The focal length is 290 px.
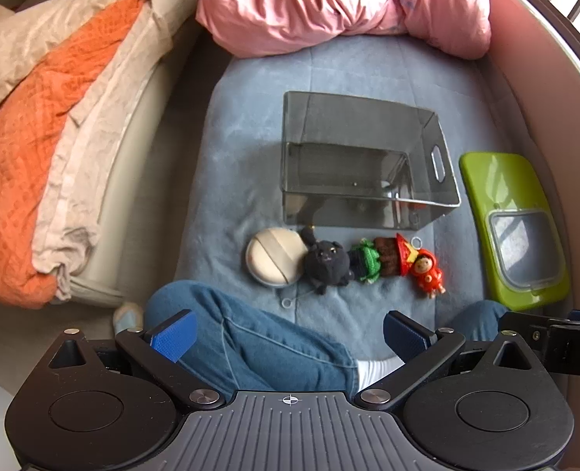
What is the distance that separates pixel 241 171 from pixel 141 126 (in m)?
0.422

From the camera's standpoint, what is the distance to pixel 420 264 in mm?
511

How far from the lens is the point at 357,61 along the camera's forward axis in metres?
0.666

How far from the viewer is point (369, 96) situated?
62.0 cm

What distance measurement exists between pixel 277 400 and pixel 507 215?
66.4 centimetres

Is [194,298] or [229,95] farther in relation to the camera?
[229,95]

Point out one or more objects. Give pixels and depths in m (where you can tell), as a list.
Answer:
- orange-and-beige quilt (36, 140)
- blue blanket (234, 149): 0.596 m

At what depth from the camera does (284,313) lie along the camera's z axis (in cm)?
51.0

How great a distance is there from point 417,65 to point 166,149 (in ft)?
2.780

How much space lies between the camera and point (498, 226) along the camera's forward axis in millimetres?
500

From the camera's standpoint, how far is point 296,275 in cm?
50.7

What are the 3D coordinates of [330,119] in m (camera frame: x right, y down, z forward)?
(0.085, -0.243, 0.563)

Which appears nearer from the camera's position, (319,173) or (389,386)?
(389,386)

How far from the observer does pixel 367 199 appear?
456 mm

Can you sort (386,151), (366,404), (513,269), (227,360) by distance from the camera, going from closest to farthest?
1. (366,404)
2. (227,360)
3. (513,269)
4. (386,151)

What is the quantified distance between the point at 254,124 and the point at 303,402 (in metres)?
0.637

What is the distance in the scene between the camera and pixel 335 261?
464 mm

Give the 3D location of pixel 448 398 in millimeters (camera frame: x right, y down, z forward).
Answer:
(39, 39, 54)
